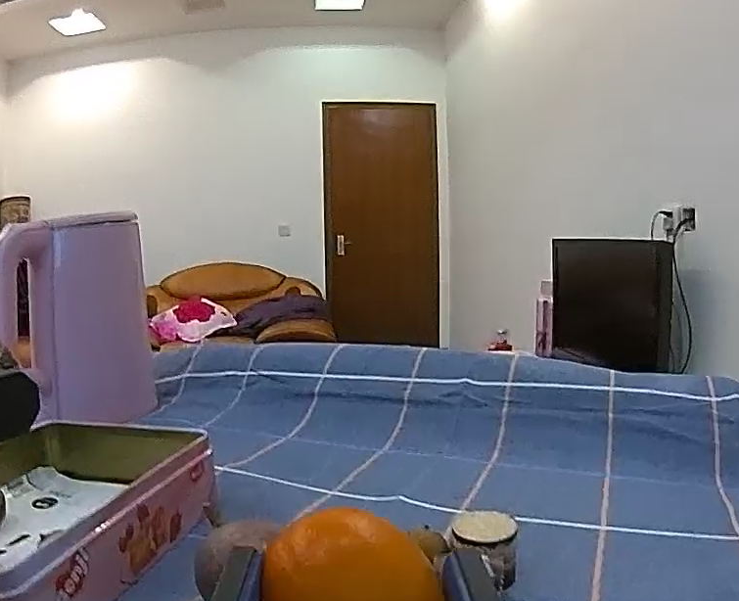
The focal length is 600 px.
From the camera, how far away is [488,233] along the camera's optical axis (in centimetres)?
368.4

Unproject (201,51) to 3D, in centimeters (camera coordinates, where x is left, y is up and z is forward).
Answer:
(130.0, 203.8, 440.2)

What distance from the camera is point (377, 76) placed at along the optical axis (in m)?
4.602

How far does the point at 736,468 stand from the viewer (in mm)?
387

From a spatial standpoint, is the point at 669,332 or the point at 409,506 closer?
the point at 409,506

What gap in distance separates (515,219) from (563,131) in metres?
0.766

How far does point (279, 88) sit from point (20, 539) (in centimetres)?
459.6

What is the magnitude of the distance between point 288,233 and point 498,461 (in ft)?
13.854

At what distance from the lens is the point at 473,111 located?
3.931 meters

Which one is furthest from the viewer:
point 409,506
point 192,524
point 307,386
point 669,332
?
point 669,332

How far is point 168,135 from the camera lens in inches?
172.59

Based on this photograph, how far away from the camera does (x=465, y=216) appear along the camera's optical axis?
4230 mm

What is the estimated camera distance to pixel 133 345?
593 mm

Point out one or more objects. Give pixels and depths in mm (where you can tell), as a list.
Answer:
- brown fruit [214,561]
- open pink tin box [109,557]: 251 mm

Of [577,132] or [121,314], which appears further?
[577,132]

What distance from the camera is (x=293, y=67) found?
4.507 m

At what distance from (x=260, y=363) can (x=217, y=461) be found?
181 millimetres

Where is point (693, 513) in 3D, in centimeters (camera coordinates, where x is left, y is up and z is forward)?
(-21.2, -12.8, 33.1)
